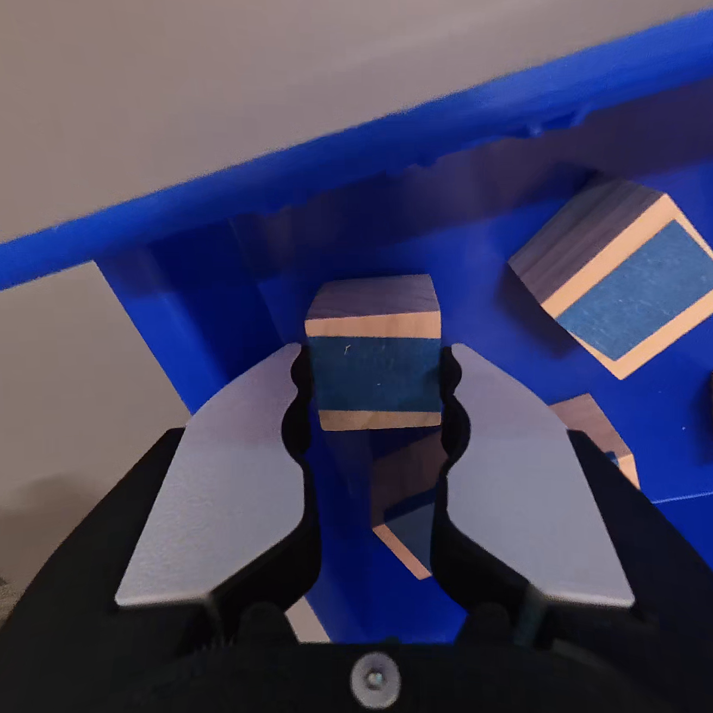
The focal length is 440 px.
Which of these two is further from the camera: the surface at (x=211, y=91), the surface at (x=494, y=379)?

the surface at (x=211, y=91)

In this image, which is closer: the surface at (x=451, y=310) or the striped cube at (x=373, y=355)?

the striped cube at (x=373, y=355)

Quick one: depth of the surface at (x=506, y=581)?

0.063 meters

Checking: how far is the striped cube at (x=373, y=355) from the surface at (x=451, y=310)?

0.052 meters

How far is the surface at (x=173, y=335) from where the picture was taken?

0.122 meters

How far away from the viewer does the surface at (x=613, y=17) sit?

0.123 meters

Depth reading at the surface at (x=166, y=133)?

0.144 meters

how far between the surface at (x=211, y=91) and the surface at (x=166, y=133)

0.020 meters

